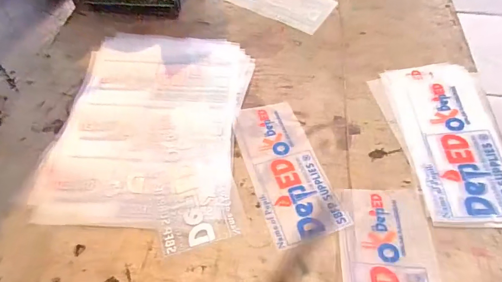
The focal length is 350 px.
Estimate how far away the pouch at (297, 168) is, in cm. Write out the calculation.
Edges: (260, 106), (312, 234)
Real size ≈ 19.8 cm
Size in the image = sqrt((312 - 260)^2 + (234 - 106)^2) = 138 px
Depth = focal length * real size / size in the image = 350 * 19.8 / 138 = 50.2 cm
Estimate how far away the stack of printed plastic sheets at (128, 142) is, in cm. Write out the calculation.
Edges: (37, 168), (229, 168)
Real size ≈ 30.8 cm
Size in the image = 229 - 37 = 192 px
Depth = focal length * real size / size in the image = 350 * 30.8 / 192 = 56.1 cm
